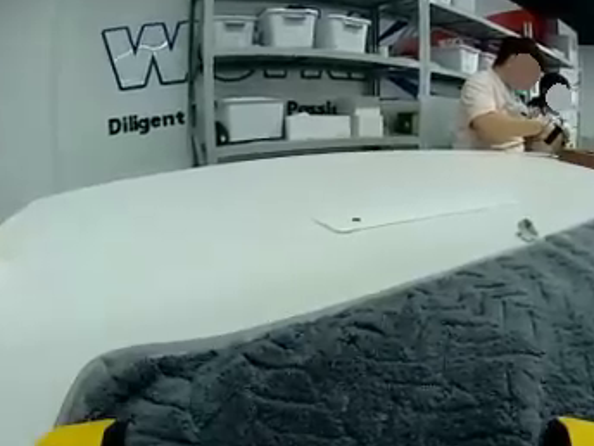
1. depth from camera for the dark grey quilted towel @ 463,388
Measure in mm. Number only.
120
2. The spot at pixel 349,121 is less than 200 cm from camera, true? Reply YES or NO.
NO.
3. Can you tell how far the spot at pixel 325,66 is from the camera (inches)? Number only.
105.5
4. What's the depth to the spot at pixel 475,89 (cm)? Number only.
136.3
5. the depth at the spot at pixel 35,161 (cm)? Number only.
190.8
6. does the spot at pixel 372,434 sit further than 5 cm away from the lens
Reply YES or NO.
YES.
